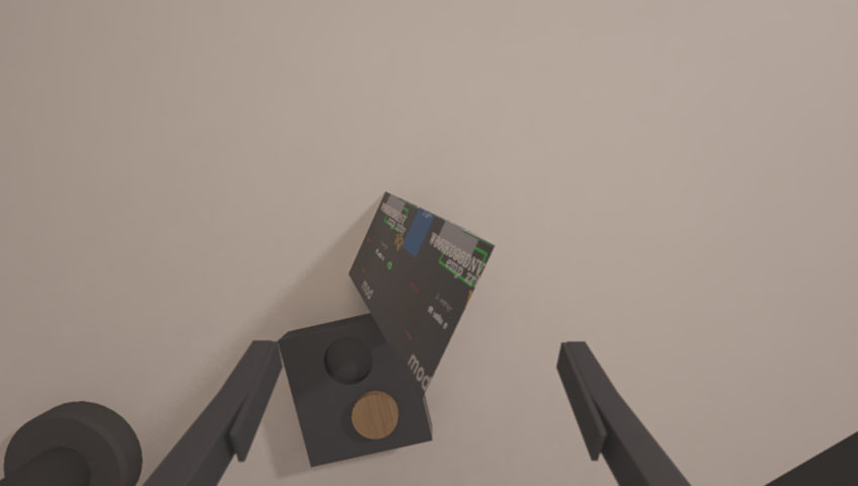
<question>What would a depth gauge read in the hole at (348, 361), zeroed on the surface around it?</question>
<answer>0.4 inches</answer>
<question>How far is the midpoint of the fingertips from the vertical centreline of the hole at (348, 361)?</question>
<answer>3.3 inches</answer>
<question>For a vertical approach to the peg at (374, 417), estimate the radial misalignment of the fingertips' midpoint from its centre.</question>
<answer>4.2 inches</answer>
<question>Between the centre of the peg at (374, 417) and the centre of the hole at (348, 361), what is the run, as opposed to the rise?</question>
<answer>1.7 inches</answer>
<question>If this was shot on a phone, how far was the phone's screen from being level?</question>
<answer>5 deg</answer>
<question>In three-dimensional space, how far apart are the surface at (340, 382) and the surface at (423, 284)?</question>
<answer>5.5 inches</answer>
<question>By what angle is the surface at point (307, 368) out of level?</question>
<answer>0 deg</answer>
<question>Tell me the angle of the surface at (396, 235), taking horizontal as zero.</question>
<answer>68 deg</answer>
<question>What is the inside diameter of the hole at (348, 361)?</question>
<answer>1.4 inches</answer>
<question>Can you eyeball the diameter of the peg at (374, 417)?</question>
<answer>1.3 inches</answer>
